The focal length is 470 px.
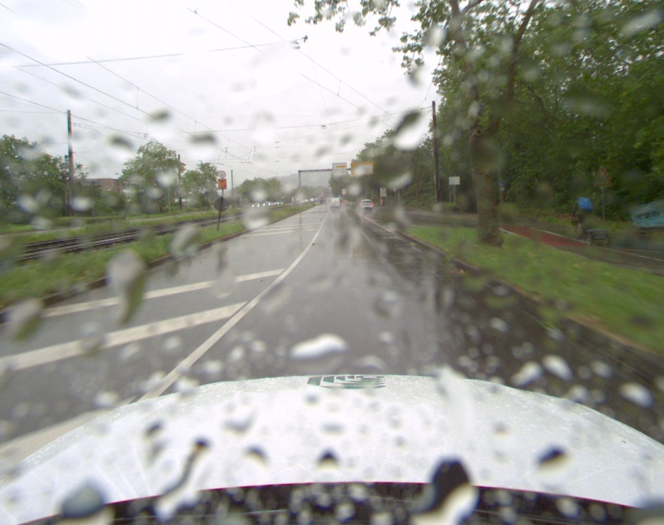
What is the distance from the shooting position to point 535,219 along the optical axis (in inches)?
1203

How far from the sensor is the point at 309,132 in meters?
71.5

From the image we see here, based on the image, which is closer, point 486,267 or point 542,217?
point 486,267

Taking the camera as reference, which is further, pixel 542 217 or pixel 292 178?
pixel 292 178

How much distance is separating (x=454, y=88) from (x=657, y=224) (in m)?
14.7

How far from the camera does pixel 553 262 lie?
976cm

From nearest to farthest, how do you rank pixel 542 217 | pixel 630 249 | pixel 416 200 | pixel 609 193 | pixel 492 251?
1. pixel 492 251
2. pixel 630 249
3. pixel 609 193
4. pixel 542 217
5. pixel 416 200

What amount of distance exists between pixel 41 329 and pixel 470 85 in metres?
10.3

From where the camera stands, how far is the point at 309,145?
72106mm

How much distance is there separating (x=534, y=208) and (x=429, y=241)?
841 inches

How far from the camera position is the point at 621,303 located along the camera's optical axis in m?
5.72

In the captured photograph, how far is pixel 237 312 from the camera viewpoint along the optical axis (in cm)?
654

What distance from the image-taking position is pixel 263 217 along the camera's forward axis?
33.1 m

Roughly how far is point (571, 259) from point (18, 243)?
64.7ft

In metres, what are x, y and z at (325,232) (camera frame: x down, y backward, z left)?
(-4.89, -74.51, 0.95)

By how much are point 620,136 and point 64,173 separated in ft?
225

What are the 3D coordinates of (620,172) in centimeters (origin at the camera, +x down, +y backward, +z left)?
(-532, -2692, -1711)

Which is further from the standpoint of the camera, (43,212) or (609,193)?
(43,212)

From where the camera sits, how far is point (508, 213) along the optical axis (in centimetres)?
3821

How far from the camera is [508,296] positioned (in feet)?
24.1

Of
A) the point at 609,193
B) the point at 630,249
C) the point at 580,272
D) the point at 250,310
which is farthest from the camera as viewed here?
the point at 609,193

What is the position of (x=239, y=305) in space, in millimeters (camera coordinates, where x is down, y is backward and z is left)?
(584, -7027, 1336)

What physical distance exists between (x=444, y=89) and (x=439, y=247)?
4.41m
